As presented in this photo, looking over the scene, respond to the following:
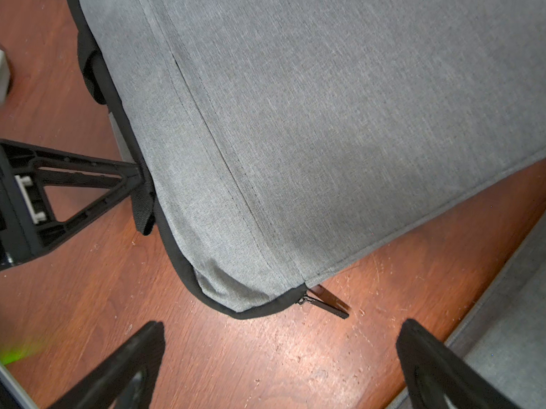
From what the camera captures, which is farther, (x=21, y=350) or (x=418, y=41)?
(x=21, y=350)

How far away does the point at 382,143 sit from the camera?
0.149 m

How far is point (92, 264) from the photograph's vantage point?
0.831 feet

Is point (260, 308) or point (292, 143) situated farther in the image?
point (260, 308)

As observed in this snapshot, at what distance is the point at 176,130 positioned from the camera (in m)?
0.177

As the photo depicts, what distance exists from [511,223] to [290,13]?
19.6cm

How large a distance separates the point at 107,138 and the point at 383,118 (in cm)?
26.1

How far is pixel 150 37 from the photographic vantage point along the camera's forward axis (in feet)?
0.597

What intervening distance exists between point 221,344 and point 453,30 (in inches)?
10.61

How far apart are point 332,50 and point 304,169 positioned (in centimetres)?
7.5

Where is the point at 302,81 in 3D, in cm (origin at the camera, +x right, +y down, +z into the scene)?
(2.0, -7.7, 15.7)

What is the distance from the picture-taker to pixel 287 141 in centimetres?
15.9

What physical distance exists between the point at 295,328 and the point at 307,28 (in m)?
0.202

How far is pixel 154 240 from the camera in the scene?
9.08 inches

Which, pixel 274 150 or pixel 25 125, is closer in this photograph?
pixel 274 150

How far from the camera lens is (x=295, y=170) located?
159mm

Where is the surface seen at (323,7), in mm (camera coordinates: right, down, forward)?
(33, -122, 154)

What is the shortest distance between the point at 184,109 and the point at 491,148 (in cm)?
20.3

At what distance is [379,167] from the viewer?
151 mm

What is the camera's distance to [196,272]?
0.191 metres

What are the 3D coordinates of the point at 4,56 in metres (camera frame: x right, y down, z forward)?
(-0.316, -0.164, 0.298)
